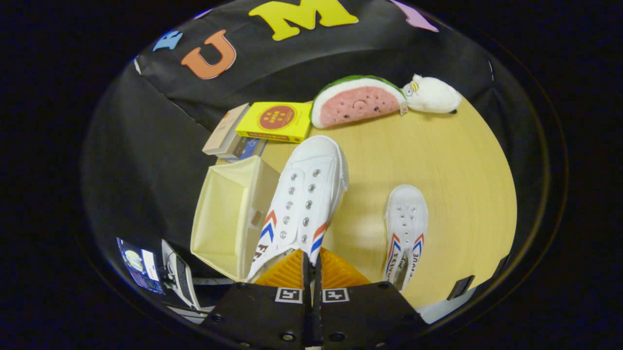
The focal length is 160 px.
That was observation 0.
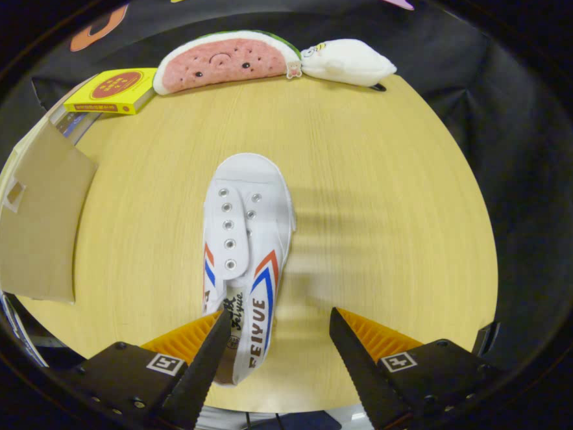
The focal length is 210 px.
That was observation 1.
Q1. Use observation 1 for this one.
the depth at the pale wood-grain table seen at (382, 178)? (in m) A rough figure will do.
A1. 0.25 m.

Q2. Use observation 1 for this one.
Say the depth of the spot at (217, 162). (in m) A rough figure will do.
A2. 0.24 m.

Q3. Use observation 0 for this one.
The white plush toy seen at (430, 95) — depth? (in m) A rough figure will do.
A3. 0.29 m.

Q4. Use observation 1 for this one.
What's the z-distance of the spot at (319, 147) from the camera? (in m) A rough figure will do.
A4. 0.26 m.

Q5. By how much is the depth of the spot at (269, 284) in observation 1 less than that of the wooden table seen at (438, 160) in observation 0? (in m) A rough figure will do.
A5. 0.15 m.

